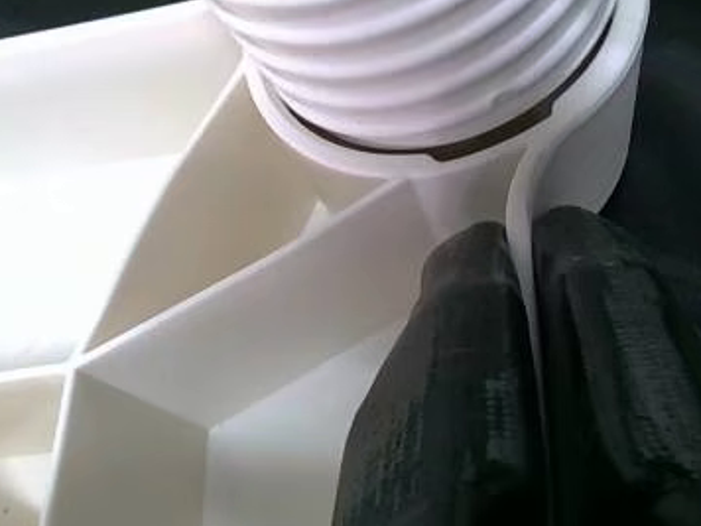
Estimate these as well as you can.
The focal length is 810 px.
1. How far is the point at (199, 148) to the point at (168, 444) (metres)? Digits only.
0.050
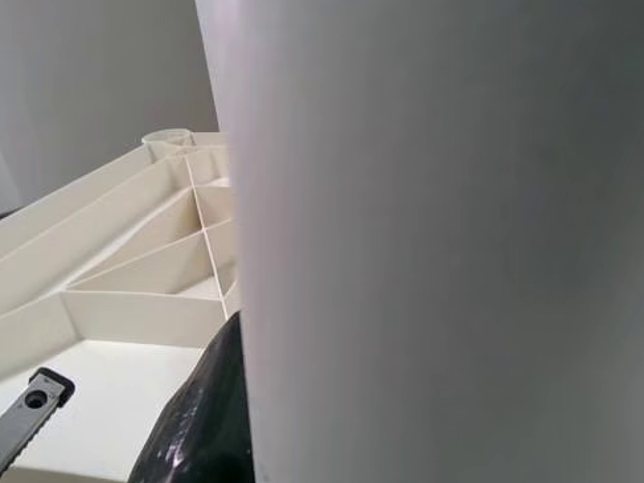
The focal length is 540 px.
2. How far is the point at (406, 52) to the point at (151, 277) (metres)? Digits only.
0.348
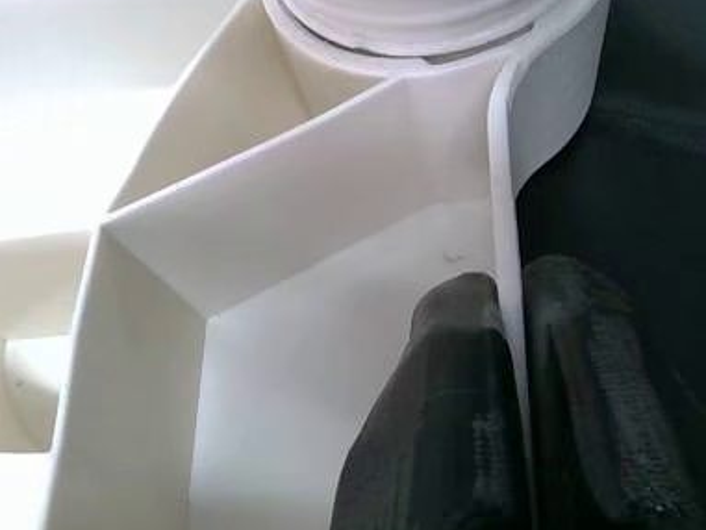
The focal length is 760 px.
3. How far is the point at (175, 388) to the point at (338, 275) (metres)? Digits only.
0.032
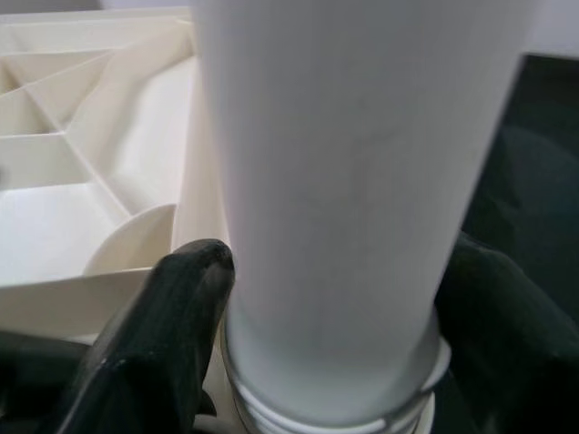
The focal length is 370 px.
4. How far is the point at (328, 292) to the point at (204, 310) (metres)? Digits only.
0.024
